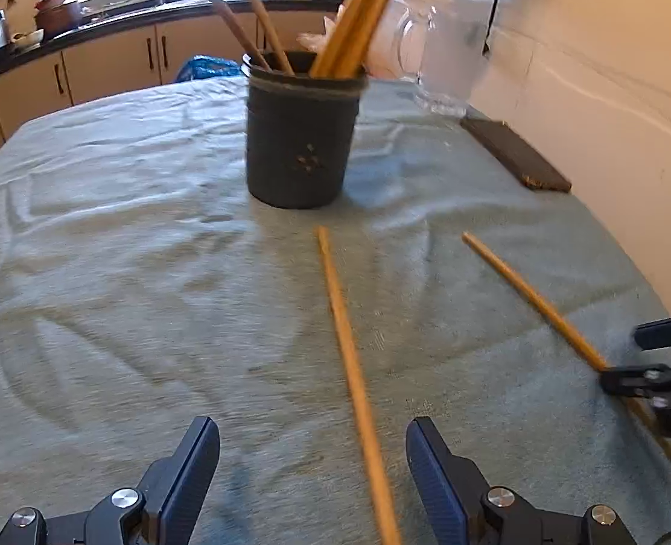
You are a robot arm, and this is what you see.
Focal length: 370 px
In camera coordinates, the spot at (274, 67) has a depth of 9 inches.
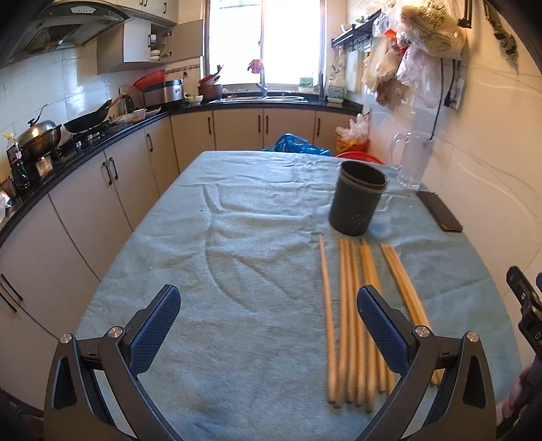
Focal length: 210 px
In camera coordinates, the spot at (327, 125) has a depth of 52 inches.
